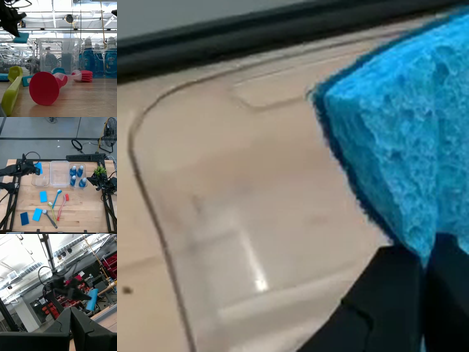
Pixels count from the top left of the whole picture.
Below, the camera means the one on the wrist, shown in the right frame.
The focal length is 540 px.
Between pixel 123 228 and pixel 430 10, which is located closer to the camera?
pixel 123 228

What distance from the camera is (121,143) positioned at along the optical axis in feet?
1.12

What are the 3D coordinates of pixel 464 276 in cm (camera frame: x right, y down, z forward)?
(2.7, 1.6, 8.2)

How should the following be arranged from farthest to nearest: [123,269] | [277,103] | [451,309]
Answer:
[277,103], [123,269], [451,309]

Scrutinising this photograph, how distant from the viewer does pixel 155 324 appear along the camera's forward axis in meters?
0.30

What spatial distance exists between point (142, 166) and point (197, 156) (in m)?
0.03

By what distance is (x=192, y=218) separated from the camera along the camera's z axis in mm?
325

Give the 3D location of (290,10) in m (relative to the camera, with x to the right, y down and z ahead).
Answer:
(-0.001, -0.115, 0.372)

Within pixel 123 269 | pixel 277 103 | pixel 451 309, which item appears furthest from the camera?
pixel 277 103

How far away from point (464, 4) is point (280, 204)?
0.21 m

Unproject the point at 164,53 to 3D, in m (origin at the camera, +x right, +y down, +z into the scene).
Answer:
(-0.082, -0.080, 0.360)

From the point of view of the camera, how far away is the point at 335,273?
31.5 centimetres

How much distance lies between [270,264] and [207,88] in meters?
0.12

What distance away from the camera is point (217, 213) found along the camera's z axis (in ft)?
1.07

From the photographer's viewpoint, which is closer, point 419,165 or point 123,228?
point 419,165

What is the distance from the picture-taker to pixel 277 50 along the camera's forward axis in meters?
0.38

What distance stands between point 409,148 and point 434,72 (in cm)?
1.5

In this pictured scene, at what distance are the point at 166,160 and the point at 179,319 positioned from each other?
96mm

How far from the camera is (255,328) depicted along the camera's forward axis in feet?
0.99

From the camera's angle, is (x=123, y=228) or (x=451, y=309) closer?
(x=451, y=309)

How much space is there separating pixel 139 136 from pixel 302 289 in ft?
0.45

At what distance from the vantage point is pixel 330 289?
0.31 m

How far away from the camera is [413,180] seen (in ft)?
0.30
